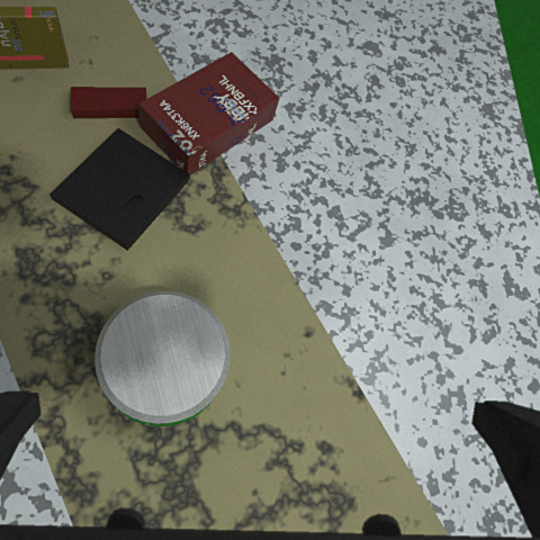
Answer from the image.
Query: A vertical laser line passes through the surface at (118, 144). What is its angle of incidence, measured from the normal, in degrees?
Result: 0 deg
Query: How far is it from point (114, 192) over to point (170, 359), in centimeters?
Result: 14.4 centimetres
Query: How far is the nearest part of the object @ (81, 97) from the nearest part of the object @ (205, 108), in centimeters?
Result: 0.4 centimetres
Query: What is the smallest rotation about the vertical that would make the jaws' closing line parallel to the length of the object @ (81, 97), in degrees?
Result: 10 deg
